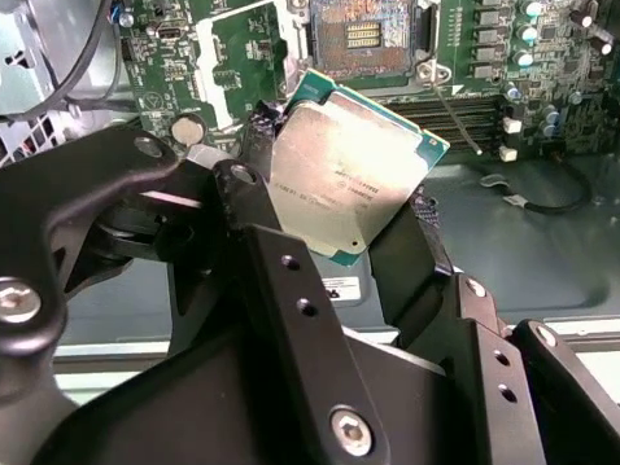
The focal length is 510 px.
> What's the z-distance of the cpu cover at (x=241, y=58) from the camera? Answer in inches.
Approx. 11.8 inches.
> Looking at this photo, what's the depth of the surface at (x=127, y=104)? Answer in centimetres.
Approx. 33.2 centimetres.
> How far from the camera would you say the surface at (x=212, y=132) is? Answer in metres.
Approx. 0.329 metres.
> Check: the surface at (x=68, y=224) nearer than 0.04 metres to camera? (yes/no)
No.
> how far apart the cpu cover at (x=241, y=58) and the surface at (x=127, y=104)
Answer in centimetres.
Approx. 8.8 centimetres.
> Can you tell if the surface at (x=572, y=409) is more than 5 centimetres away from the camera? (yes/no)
Yes.
